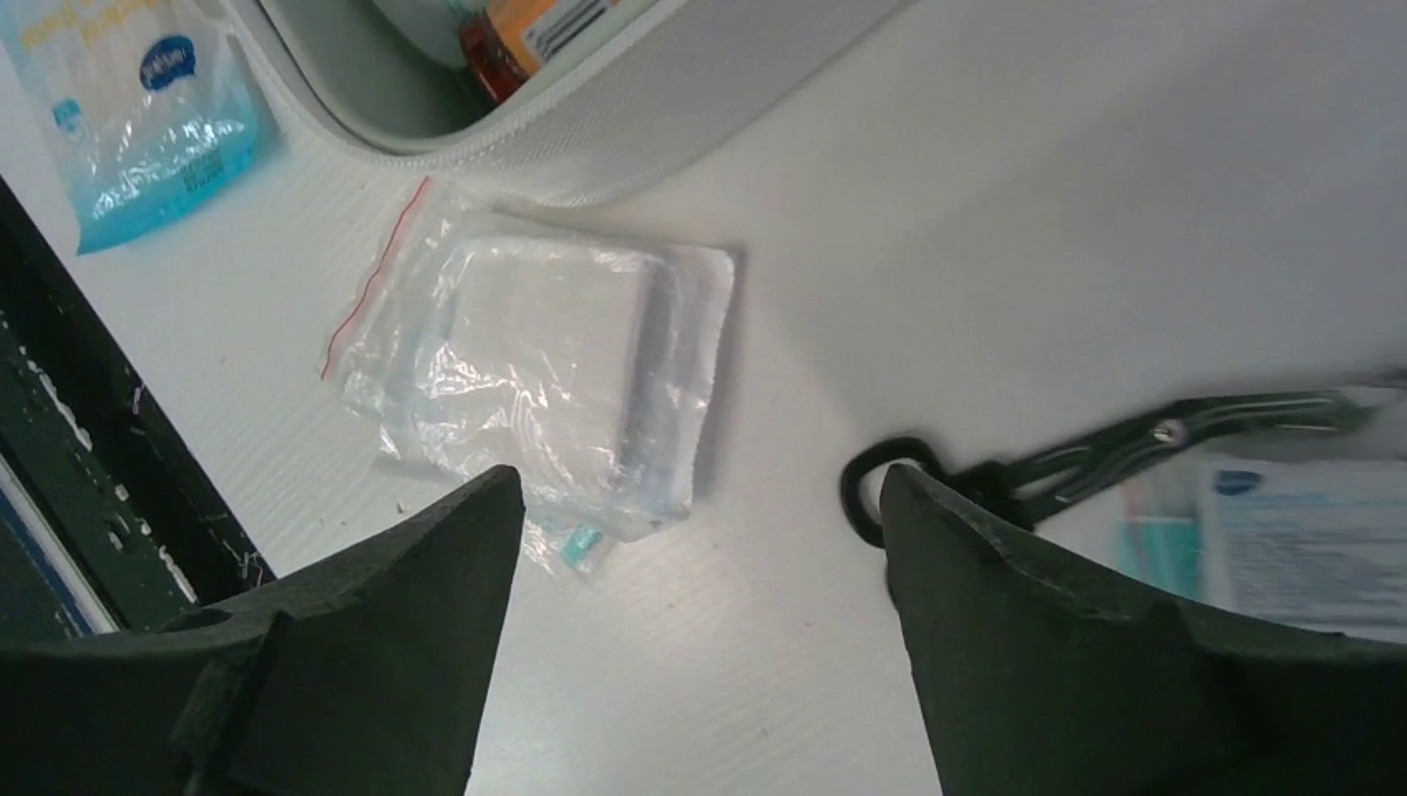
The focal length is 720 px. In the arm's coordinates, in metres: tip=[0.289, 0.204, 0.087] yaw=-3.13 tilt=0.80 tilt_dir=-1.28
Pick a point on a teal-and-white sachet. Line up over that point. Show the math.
Teal-and-white sachet: at (1295, 539)
Spot straight below the gripper: (773, 421)
Error right in the picture ≈ 0.137 m
Error up in the picture ≈ -0.023 m
Picture right, in the arm's axes = (cos(yaw), sin(yaw)) = (cos(-3.13), sin(-3.13)) = (-1.000, -0.012)
Picture up, in the arm's axes = (-sin(yaw), cos(yaw)) = (0.012, -1.000)
Move = error right × picture right + error up × picture up = 0.137 × (-1.000, -0.012) + (-0.023) × (0.012, -1.000) = (-0.137, 0.021) m
Goal = tip + move = (0.289, 0.204) + (-0.137, 0.021) = (0.152, 0.225) m
Distance to move = √((-0.137)² + 0.021²) = 0.139 m
Lined up already (within 0.02 m)? 0.139 ≥ 0.02, so no
